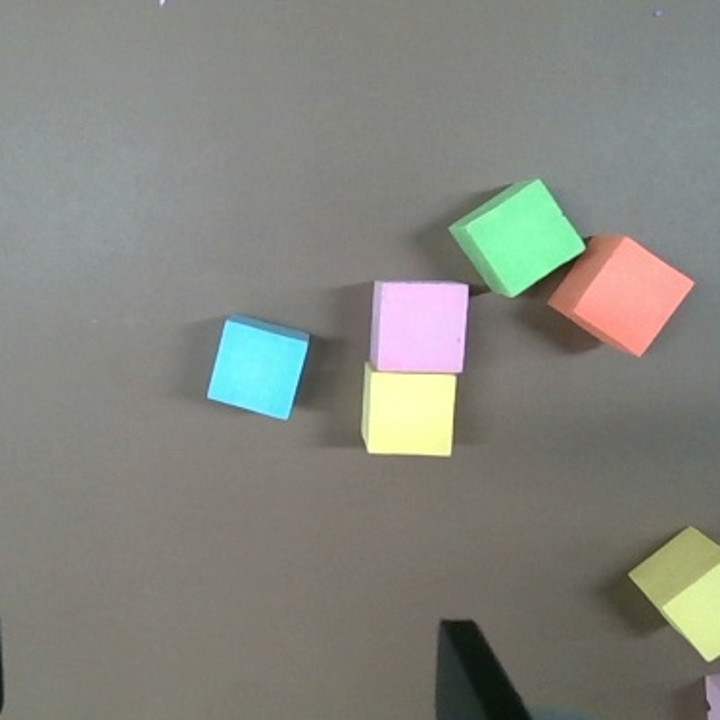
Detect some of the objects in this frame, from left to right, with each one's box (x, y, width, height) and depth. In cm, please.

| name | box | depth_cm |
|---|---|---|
| blue cube | [207, 315, 102, 105] | 53.4 |
| yellow cube | [361, 363, 96, 94] | 52.9 |
| purple cube | [371, 280, 97, 94] | 52.0 |
| green cube | [449, 180, 137, 118] | 50.9 |
| orange cube | [549, 236, 146, 121] | 51.1 |

